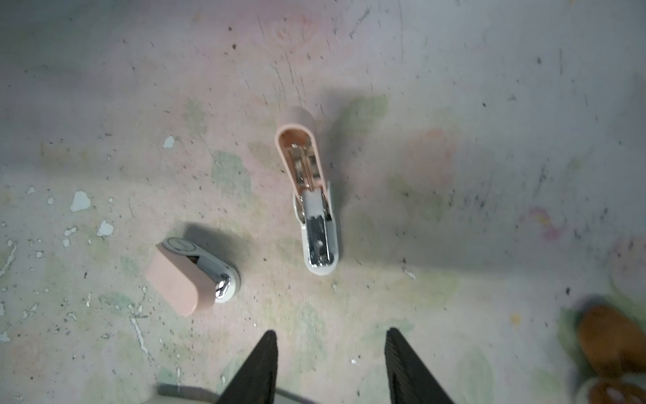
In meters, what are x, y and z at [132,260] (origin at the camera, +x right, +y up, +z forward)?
(-0.175, -0.041, 0.203)

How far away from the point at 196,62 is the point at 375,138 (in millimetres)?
170

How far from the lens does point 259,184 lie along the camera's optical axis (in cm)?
19.2

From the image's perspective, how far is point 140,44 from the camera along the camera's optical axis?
8.13 inches

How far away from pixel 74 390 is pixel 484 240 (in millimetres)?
375

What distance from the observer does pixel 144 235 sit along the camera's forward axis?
7.95 inches

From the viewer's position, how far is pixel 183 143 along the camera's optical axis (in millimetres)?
200

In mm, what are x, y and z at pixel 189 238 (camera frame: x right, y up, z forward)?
(-121, -23, 198)

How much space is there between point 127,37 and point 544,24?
35.0 cm

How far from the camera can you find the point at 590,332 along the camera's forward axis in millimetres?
153

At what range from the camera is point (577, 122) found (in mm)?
169

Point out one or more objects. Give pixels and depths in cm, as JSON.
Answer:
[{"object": "closed pink stapler", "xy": [188, 279], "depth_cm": 15.3}, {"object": "open pink-and-white plastic stapler", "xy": [316, 224], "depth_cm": 17.1}]

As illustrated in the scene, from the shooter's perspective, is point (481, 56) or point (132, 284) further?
point (132, 284)

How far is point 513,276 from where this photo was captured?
171 millimetres

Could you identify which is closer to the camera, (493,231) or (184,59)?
(493,231)

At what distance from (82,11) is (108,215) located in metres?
0.18

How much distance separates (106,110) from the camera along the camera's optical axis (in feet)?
0.68
